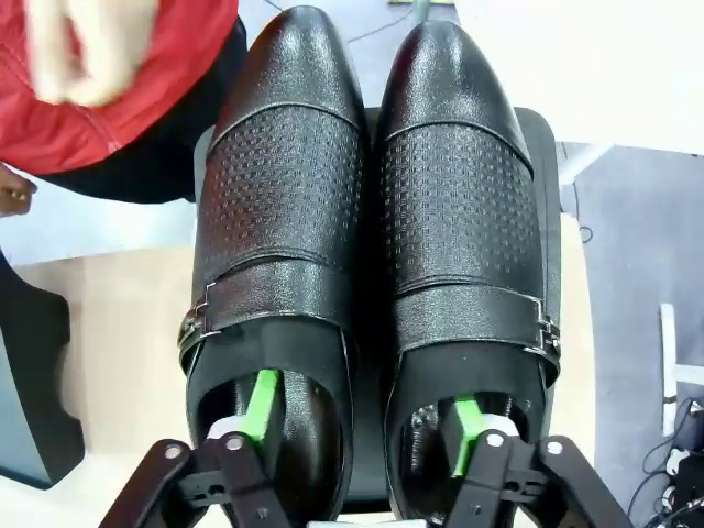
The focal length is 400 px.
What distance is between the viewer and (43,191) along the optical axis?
1.24 meters

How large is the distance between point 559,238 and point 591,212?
110.9 centimetres

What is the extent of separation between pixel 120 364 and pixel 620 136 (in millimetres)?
535

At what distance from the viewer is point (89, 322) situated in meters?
0.32

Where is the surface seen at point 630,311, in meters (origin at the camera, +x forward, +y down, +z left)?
(1.058, 0.128, -0.892)

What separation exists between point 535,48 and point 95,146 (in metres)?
0.50

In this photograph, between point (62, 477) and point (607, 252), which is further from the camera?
point (607, 252)

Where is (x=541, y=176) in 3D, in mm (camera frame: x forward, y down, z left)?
(200, -53, -105)

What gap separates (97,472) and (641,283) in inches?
56.25

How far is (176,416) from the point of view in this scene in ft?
1.00

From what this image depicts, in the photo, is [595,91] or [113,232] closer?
[595,91]

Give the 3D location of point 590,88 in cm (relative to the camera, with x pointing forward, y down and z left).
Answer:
(33.4, -19.2, -24.8)

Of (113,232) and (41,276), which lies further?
(113,232)

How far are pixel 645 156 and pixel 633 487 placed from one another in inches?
45.78

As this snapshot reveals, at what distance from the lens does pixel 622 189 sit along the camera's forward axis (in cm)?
109.9

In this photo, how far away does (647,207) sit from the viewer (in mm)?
1089

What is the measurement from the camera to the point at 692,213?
3.551 feet

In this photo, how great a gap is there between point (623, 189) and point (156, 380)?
138.1 cm

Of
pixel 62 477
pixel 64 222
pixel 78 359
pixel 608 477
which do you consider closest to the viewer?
pixel 62 477

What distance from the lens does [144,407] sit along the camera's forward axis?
1.007 ft

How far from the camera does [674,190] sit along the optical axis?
43.02 inches

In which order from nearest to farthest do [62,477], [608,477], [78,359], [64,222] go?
[62,477]
[78,359]
[608,477]
[64,222]

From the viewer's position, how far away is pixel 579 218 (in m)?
1.10
